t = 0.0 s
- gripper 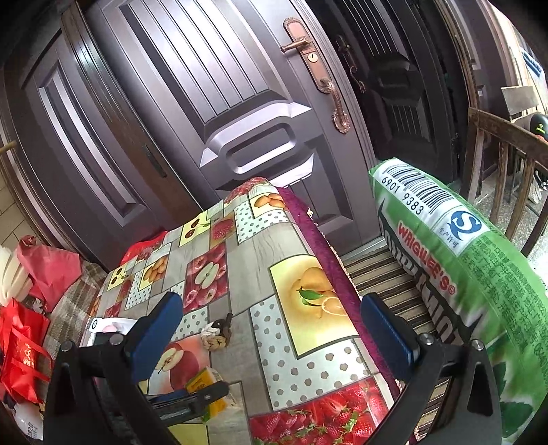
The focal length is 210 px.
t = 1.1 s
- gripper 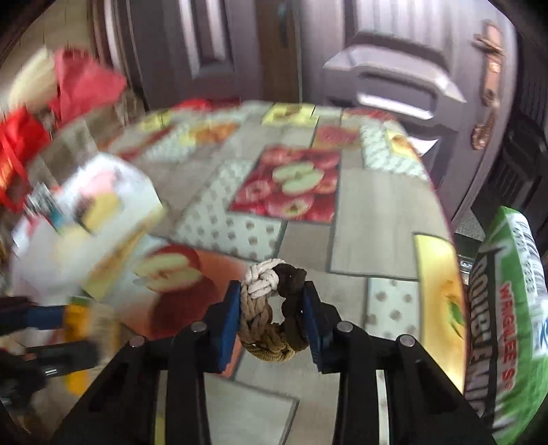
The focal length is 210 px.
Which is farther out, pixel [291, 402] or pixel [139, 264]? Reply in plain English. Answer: Pixel [139, 264] is deeper.
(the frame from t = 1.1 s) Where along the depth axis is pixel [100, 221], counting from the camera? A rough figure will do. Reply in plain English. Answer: Pixel [100, 221] sits about 21 cm away.
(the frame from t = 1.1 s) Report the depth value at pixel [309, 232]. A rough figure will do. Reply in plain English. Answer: It's roughly 20 cm from the lens.
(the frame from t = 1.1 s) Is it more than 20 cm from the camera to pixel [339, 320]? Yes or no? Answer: no
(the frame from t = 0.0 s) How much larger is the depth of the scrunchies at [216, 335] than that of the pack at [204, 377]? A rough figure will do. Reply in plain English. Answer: Around 6 cm deeper.
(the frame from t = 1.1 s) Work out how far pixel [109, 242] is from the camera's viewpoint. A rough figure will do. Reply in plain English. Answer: It's 20 cm away.
